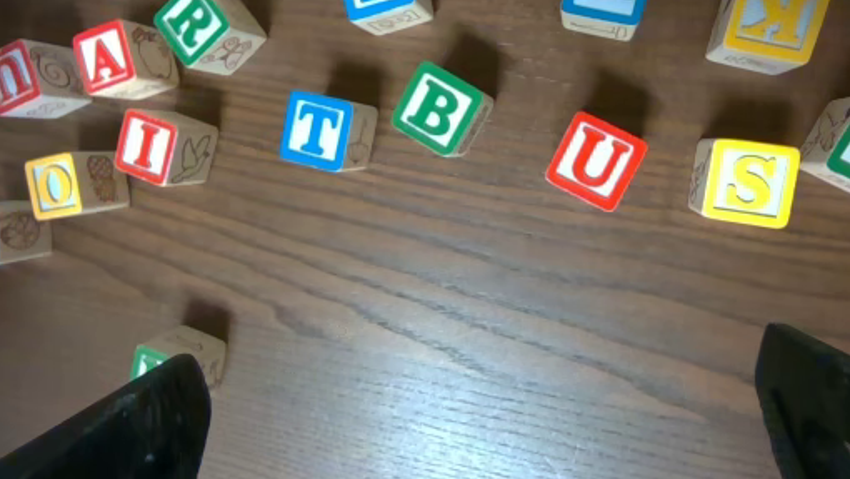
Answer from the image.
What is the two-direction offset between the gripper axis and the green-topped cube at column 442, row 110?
Left: 1.0 cm / up: 0.9 cm
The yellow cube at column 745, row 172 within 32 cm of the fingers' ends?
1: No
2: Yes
2
